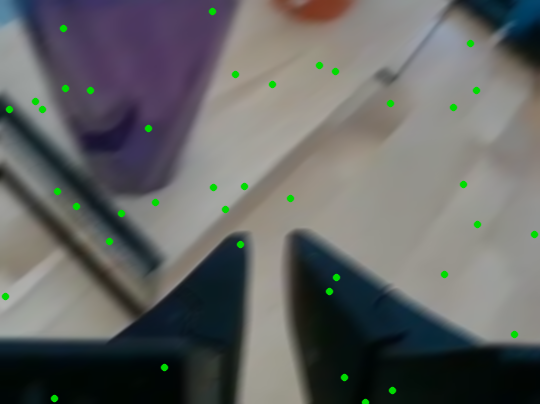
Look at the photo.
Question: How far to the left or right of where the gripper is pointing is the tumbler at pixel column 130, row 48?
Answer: Left by 4.2 centimeters

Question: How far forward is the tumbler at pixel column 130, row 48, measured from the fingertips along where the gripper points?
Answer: 5.7 centimeters

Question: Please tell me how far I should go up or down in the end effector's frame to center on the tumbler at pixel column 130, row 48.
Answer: Up by 4.5 centimeters

